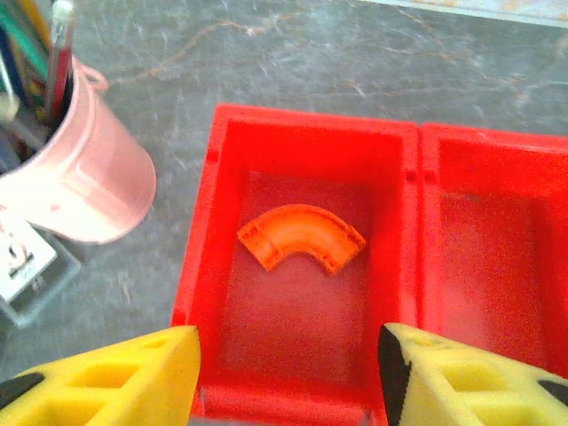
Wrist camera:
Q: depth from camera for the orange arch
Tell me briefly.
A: Around 24.9 cm.
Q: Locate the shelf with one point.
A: There isn't a shelf in this view.
